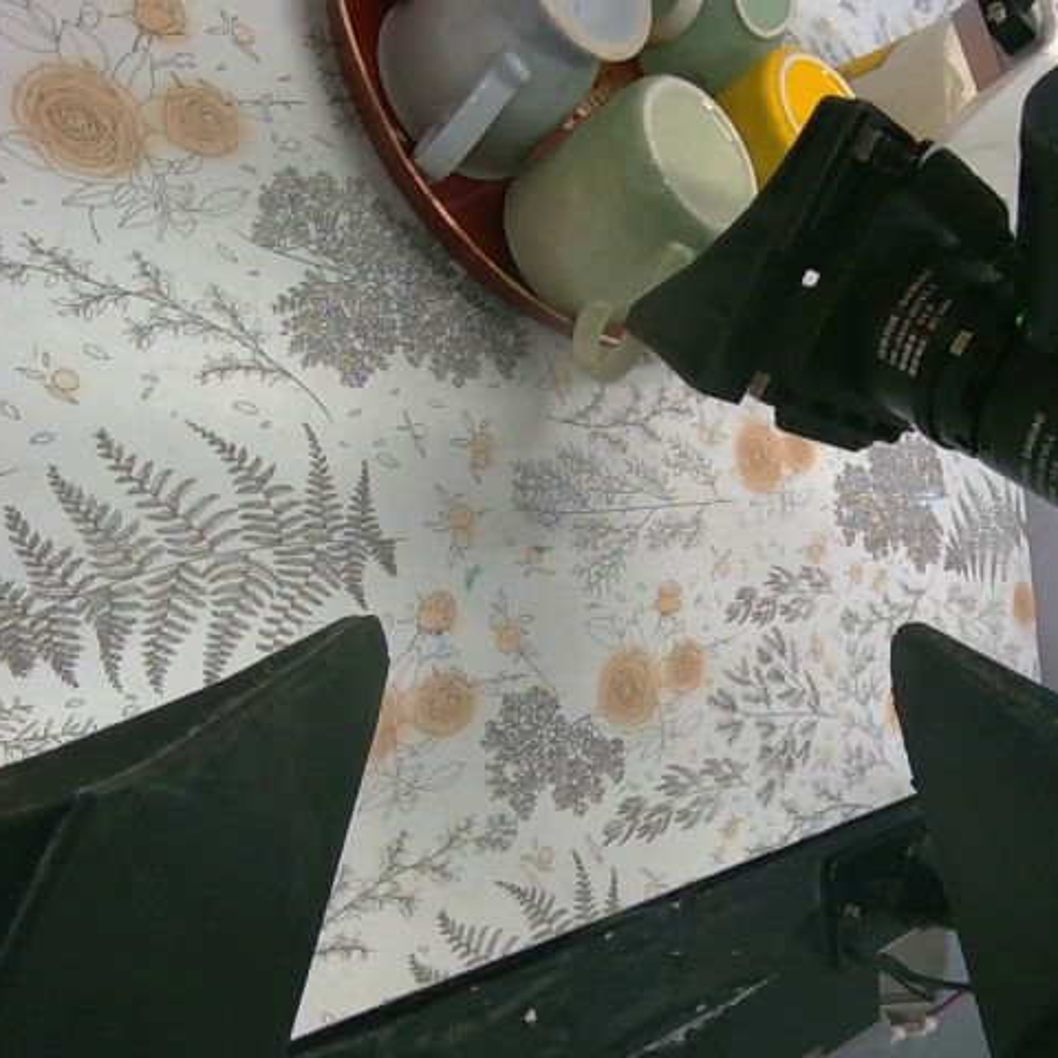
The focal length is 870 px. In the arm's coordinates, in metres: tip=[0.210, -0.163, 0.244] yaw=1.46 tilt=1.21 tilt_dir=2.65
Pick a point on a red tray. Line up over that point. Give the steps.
Red tray: at (463, 210)
Where the gripper would land: (199, 663)
Error right in the picture ≈ 0.090 m
Error up in the picture ≈ 0.207 m
Picture right, in the arm's axes = (cos(yaw), sin(yaw)) = (cos(1.46), sin(1.46)) = (0.111, 0.994)
Picture up, in the arm's axes = (-sin(yaw), cos(yaw)) = (-0.994, 0.111)
Move = error right × picture right + error up × picture up = 0.090 × (0.111, 0.994) + 0.207 × (-0.994, 0.111) = (-0.196, 0.112) m
Goal = tip + move = (0.210, -0.163) + (-0.196, 0.112) = (0.014, -0.051) m
Distance to move = √((-0.196)² + 0.112²) = 0.226 m
Lined up to begin with (within 0.02 m)? 0.226 ≥ 0.02, so no
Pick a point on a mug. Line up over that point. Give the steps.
Mug: at (640, 188)
Where the gripper would land: (199, 663)
Error right in the picture ≈ 0.119 m
Error up in the picture ≈ 0.192 m
Picture right, in the arm's axes = (cos(yaw), sin(yaw)) = (cos(1.46), sin(1.46)) = (0.111, 0.994)
Picture up, in the arm's axes = (-sin(yaw), cos(yaw)) = (-0.994, 0.111)
Move = error right × picture right + error up × picture up = 0.119 × (0.111, 0.994) + 0.192 × (-0.994, 0.111) = (-0.178, 0.140) m
Goal = tip + move = (0.210, -0.163) + (-0.178, 0.140) = (0.032, -0.023) m
Distance to move = √((-0.178)² + 0.140²) = 0.226 m
Lined up to begin with (within 0.02 m)? 0.226 ≥ 0.02, so no
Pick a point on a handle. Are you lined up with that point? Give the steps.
Handle: at (444, 144)
Where the gripper would land: (199, 663)
Error right in the picture ≈ 0.057 m
Error up in the picture ≈ 0.208 m
Picture right, in the arm's axes = (cos(yaw), sin(yaw)) = (cos(1.46), sin(1.46)) = (0.111, 0.994)
Picture up, in the arm's axes = (-sin(yaw), cos(yaw)) = (-0.994, 0.111)
Move = error right × picture right + error up × picture up = 0.057 × (0.111, 0.994) + 0.208 × (-0.994, 0.111) = (-0.200, 0.080) m
Goal = tip + move = (0.210, -0.163) + (-0.200, 0.080) = (0.010, -0.083) m
Distance to move = √((-0.200)² + 0.080²) = 0.215 m
Lined up (within 0.02 m)? 0.215 ≥ 0.02, so no
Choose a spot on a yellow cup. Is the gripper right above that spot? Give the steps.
Yellow cup: at (776, 98)
Where the gripper would land: (199, 663)
Error right in the picture ≈ 0.207 m
Error up in the picture ≈ 0.277 m
Picture right, in the arm's axes = (cos(yaw), sin(yaw)) = (cos(1.46), sin(1.46)) = (0.111, 0.994)
Picture up, in the arm's axes = (-sin(yaw), cos(yaw)) = (-0.994, 0.111)
Move = error right × picture right + error up × picture up = 0.207 × (0.111, 0.994) + 0.277 × (-0.994, 0.111) = (-0.252, 0.237) m
Goal = tip + move = (0.210, -0.163) + (-0.252, 0.237) = (-0.042, 0.074) m
Distance to move = √((-0.252)² + 0.237²) = 0.346 m
Lined up (within 0.02 m)? 0.346 ≥ 0.02, so no
